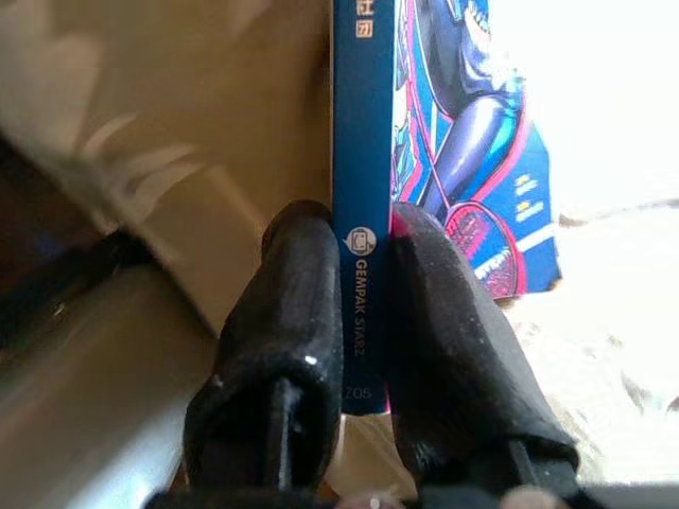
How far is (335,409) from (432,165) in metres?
0.09

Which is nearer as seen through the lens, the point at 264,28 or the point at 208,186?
the point at 264,28

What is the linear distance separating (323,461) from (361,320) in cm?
2.4

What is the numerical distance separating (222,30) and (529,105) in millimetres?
110

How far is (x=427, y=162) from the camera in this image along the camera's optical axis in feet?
0.44

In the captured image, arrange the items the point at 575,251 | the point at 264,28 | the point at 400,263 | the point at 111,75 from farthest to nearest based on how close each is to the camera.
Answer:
the point at 575,251 > the point at 111,75 > the point at 264,28 > the point at 400,263

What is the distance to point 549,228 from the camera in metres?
0.17

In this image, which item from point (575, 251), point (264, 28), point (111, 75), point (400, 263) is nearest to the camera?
point (400, 263)

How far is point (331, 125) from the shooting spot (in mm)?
73

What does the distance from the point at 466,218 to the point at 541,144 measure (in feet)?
0.16

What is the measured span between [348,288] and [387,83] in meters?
0.04

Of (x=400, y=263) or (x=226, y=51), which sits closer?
(x=400, y=263)

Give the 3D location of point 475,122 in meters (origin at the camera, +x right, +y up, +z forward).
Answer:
(0.047, 0.043, 0.142)

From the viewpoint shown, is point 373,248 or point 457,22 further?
point 457,22

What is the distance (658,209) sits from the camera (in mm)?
196

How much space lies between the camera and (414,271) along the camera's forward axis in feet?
0.22

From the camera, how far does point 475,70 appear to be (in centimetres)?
13.8

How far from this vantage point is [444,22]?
12.6cm

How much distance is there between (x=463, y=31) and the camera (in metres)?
0.13

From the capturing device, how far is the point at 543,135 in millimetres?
163

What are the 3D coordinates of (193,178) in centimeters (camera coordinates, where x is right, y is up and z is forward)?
(-5.0, 2.5, 14.9)

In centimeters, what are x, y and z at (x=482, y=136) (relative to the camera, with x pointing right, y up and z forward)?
(5.0, 3.9, 14.5)
